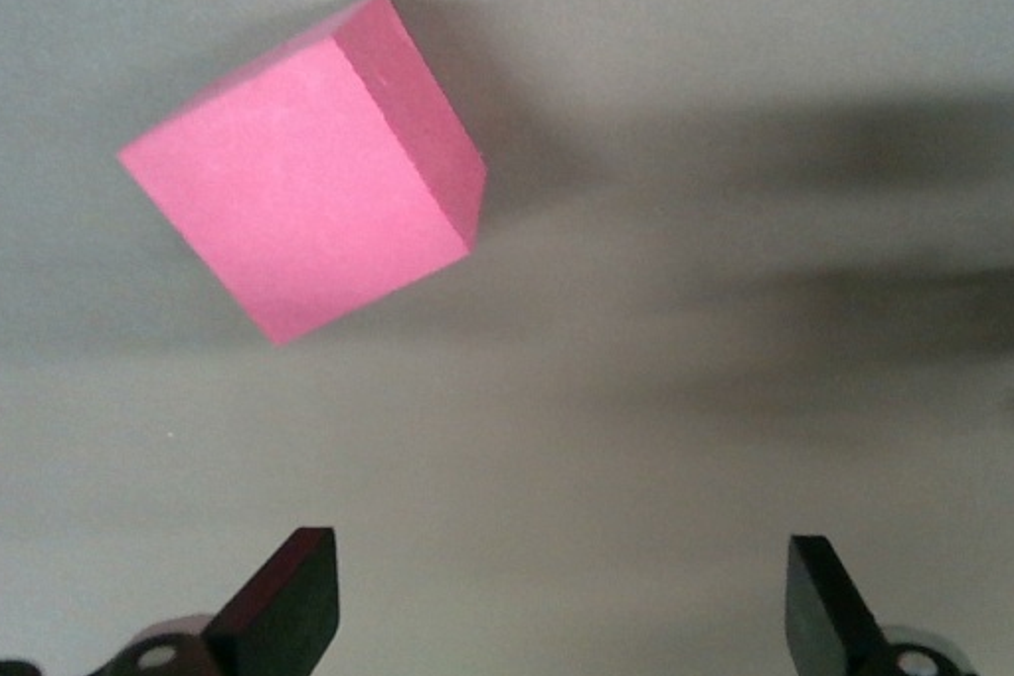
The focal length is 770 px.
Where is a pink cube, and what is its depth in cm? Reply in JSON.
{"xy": [321, 174], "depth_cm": 17.4}
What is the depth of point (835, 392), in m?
0.29
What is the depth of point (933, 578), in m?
0.35
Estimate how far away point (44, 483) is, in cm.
29.0
